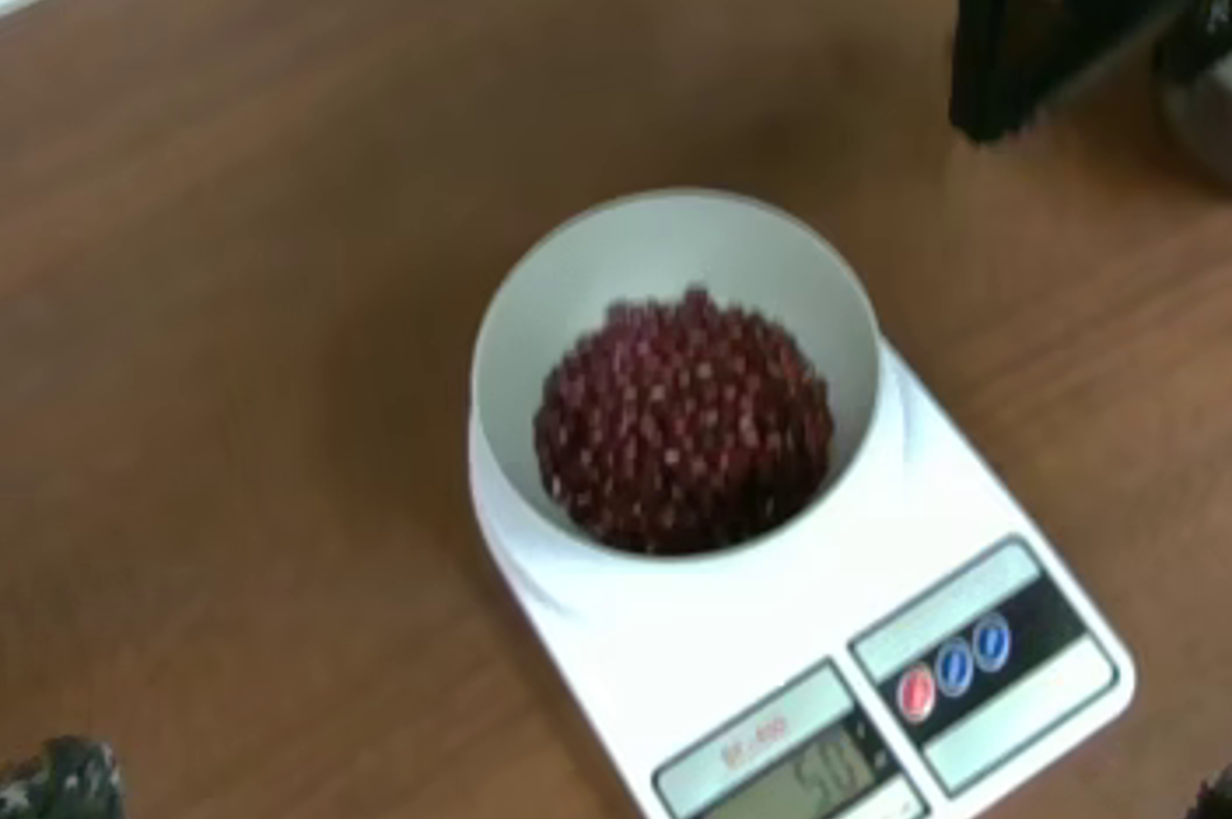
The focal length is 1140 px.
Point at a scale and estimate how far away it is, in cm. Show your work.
Pixel: (838, 677)
Opposite edges: (562, 668), (936, 404)
Span in pixels = √((936 - 562)² + (668 - 404)²) = 458 px
True span ≈ 15.2 cm
Distance = focal length · true span / span in pixels = 1140 · 15.2 / 458 = 37.8 cm
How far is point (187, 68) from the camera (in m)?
0.508
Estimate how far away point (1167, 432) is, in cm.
40.1
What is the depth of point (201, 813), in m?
0.375
